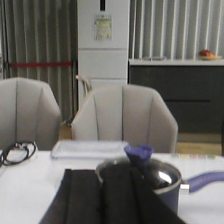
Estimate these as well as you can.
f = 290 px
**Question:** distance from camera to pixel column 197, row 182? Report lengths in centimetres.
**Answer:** approximately 58 centimetres

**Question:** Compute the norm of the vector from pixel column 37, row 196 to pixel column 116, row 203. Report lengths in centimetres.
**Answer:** approximately 63 centimetres

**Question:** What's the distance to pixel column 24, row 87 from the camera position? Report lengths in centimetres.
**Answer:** approximately 161 centimetres

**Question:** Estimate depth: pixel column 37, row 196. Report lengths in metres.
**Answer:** approximately 0.67 metres

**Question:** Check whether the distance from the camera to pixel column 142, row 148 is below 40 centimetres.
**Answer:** no

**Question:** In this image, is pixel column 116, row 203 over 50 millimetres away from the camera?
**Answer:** yes

